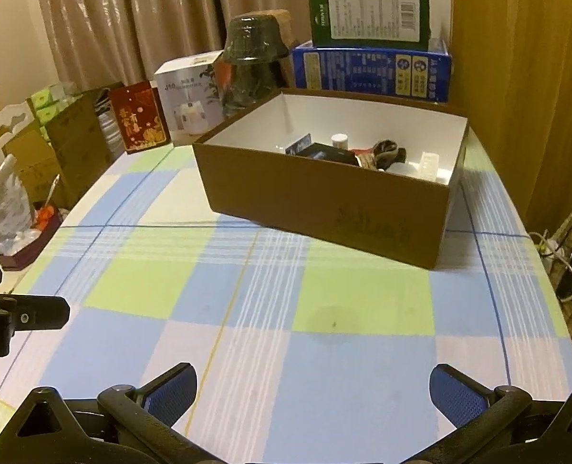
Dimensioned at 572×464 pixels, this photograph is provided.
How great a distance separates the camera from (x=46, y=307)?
163mm

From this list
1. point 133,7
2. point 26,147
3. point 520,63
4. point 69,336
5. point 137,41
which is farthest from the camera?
point 137,41

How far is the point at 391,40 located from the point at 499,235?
1.196 feet

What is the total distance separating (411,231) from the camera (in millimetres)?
377

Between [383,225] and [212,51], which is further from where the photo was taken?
[212,51]

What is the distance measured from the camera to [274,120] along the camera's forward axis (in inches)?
25.01

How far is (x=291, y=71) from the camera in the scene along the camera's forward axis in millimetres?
659

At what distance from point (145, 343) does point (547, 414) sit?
1.250ft

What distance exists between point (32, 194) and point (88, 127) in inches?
14.98

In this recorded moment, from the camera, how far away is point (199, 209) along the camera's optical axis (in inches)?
21.97

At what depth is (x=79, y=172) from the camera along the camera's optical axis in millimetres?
1276

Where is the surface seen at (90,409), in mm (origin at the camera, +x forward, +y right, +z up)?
(75, -53, -44)

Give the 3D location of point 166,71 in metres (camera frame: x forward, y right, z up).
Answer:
(0.649, -0.245, 0.332)

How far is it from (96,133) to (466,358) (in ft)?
5.352

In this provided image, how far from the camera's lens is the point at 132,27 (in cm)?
144.2

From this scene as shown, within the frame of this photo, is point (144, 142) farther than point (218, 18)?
No

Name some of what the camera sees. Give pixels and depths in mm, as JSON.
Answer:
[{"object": "white-capped bottle", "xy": [339, 141], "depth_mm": 577}]

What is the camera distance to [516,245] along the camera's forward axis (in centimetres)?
41.0
